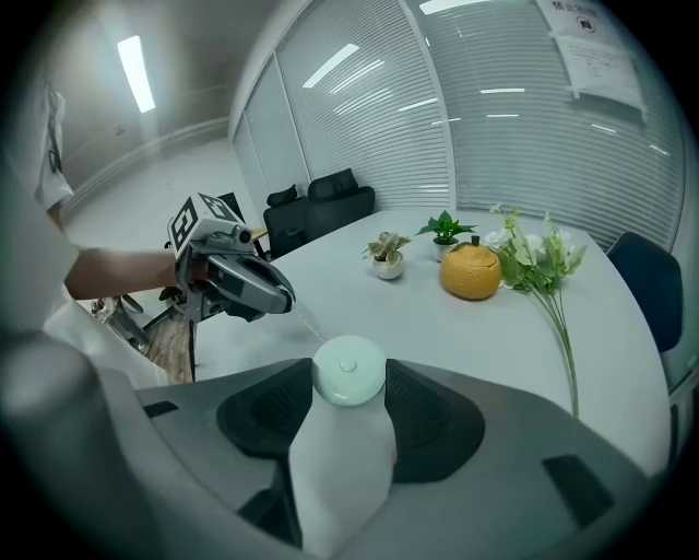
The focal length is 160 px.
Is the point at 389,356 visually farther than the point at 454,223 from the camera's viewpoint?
No

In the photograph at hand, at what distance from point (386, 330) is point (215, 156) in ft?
12.617

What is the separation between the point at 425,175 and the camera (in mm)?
671

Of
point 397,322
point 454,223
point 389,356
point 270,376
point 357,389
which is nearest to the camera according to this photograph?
point 270,376

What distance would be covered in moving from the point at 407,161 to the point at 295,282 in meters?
0.782

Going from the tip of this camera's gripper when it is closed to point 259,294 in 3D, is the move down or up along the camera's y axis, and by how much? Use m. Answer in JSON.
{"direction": "up", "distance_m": 0.037}

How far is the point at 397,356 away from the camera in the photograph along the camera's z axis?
0.606 ft

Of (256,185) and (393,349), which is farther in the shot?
(256,185)

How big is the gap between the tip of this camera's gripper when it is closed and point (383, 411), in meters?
0.094

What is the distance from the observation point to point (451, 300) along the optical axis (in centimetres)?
23.4

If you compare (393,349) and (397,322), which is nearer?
(393,349)

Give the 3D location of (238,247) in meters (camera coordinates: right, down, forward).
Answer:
(-0.150, -0.043, 0.202)

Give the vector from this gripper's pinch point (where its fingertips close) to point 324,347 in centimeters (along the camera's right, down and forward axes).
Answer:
(-0.9, -0.5, 0.3)

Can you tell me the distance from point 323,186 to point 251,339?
1.023 m

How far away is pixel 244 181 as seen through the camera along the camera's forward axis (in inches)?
99.11

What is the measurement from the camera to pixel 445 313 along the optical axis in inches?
8.59

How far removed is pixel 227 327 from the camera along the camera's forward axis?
1.014ft

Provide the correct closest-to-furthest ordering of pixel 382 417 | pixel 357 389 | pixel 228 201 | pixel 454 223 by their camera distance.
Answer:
1. pixel 357 389
2. pixel 382 417
3. pixel 454 223
4. pixel 228 201

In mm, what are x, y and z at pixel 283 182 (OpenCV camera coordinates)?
(-700, -1055, 1586)

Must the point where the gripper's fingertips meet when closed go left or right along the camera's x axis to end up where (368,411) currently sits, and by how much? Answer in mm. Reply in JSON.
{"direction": "right", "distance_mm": 28}

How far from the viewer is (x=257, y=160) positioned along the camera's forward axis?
1764 mm

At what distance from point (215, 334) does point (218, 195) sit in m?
3.331

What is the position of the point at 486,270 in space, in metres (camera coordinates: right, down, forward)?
(0.195, -0.011, 0.191)

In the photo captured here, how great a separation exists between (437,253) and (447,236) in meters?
0.039

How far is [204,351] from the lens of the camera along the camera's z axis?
25.5cm

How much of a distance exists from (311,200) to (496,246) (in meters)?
1.093

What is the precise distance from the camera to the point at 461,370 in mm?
146
